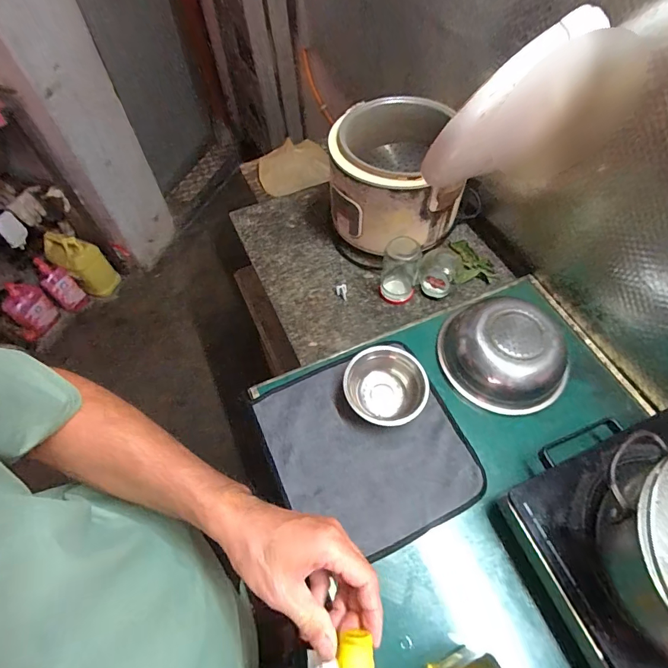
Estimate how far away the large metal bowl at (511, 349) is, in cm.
67.9
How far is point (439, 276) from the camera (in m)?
0.74
